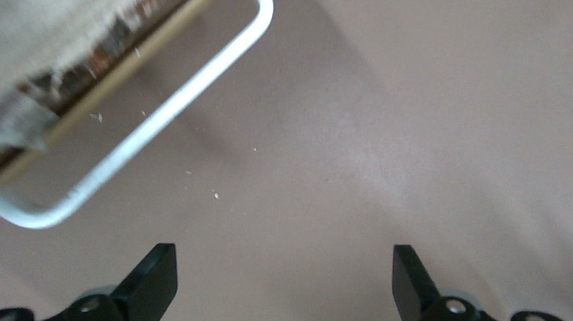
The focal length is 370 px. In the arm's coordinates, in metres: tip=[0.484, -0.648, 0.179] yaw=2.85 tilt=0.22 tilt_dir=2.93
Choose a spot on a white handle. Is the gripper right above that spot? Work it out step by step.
White handle: at (20, 211)
Going straight down, the gripper lands at: (253, 180)
Offset right in the picture: about -0.118 m
Offset up in the picture: about 0.024 m, after correcting for the viewing angle (in raw pixels, the point is below the landing spot)
Picture right, in the arm's axes = (cos(yaw), sin(yaw)) = (cos(2.85), sin(2.85)) = (-0.958, 0.287)
Picture up, in the arm's axes = (-sin(yaw), cos(yaw)) = (-0.287, -0.958)
Move = offset right * picture right + offset up * picture up = -0.118 * (-0.958, 0.287) + 0.024 * (-0.287, -0.958) = (0.106, -0.057) m
New position = tip + move = (0.484, -0.648) + (0.106, -0.057) = (0.590, -0.705) m
Length of the move = sqrt(0.106^2 + (-0.057)^2) = 0.120 m
Lined up (within 0.02 m)? 0.120 >= 0.02, so no
